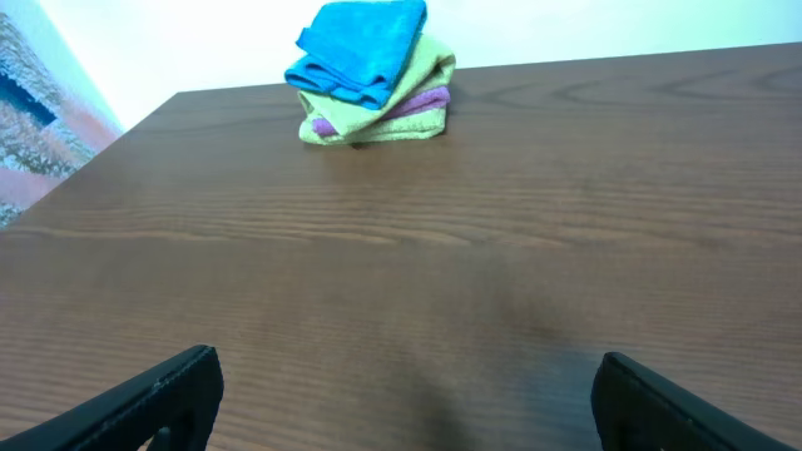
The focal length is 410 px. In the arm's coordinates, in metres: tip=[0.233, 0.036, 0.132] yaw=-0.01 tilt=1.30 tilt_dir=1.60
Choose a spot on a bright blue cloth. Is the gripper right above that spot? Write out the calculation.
Bright blue cloth: at (357, 41)
Going straight down, the gripper lands: below the picture
Offset right in the picture ≈ -0.057 m
Offset up in the picture ≈ 0.401 m
Picture right, in the arm's axes = (cos(yaw), sin(yaw)) = (cos(-0.01), sin(-0.01)) = (1.000, -0.010)
Picture up, in the arm's axes = (-sin(yaw), cos(yaw)) = (0.010, 1.000)
Move = offset right × picture right + offset up × picture up = -0.057 × (1.000, -0.010) + 0.401 × (0.010, 1.000) = (-0.053, 0.402) m
Goal = tip + move = (0.233, 0.036) + (-0.053, 0.402) = (0.180, 0.438) m
Length of the move = √((-0.053)² + 0.402²) = 0.405 m
Lined up (within 0.02 m)? 0.405 ≥ 0.02, so no
